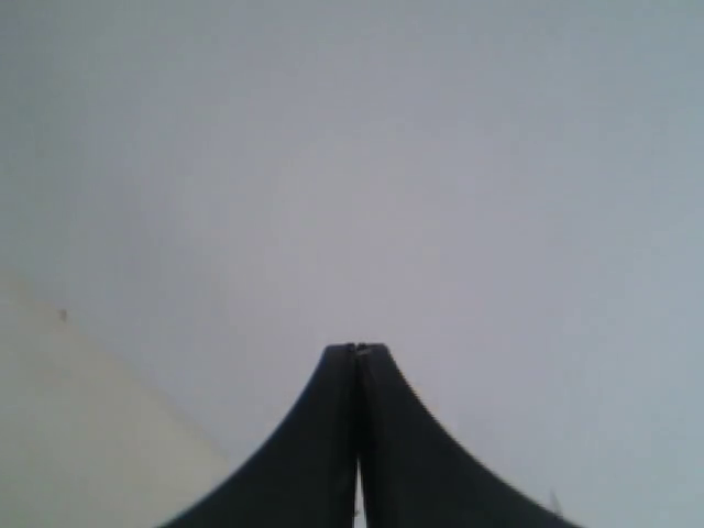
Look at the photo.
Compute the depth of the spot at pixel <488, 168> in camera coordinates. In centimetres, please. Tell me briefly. That's 51.8 cm.
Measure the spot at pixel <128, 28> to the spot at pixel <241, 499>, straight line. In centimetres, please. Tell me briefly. roughly 60.8 cm
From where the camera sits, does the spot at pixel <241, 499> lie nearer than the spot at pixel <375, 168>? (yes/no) yes
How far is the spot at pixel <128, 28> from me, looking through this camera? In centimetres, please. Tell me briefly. It's 57.2 cm away.
